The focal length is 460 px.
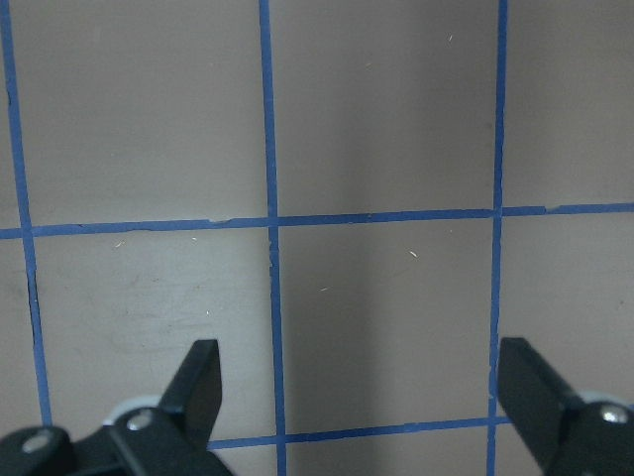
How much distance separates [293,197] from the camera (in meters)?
0.475

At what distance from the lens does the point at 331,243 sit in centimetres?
48.5

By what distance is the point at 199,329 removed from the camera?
1.581 feet

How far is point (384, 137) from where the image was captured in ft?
1.564

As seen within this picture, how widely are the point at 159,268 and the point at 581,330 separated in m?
0.468

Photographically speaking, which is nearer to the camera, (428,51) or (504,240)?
(428,51)

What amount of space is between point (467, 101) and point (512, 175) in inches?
3.64

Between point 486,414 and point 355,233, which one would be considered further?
point 486,414

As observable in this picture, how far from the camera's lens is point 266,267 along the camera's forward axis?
1.578 ft

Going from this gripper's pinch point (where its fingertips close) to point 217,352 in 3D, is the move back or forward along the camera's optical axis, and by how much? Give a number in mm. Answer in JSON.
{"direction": "back", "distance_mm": 19}

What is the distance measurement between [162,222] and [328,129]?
0.191 meters

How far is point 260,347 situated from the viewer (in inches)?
19.32

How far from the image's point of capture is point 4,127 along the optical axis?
1.440 ft

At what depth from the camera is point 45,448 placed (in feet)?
0.296

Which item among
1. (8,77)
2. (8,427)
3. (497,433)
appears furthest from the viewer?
(497,433)

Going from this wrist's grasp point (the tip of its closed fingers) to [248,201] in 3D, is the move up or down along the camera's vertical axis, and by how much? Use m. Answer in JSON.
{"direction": "up", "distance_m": 0.074}

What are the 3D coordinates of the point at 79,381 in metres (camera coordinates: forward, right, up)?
(0.475, -0.252, -0.149)

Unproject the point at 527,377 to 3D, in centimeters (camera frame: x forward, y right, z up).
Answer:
(12.3, 5.4, -3.7)

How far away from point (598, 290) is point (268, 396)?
0.387 metres

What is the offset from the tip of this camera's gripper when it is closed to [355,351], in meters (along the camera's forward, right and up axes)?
(0.343, 0.021, -0.086)

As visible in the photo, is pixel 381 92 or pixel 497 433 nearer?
pixel 381 92

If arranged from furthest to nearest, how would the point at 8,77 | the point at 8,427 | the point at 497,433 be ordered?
1. the point at 497,433
2. the point at 8,427
3. the point at 8,77

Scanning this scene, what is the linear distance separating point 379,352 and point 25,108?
430mm

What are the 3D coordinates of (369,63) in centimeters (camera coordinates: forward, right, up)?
(46.6, 4.5, 17.3)

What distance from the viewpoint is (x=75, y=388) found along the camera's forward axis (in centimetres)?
47.6

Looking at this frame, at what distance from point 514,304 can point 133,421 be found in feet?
1.599

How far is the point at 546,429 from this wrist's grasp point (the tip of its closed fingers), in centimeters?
6.4
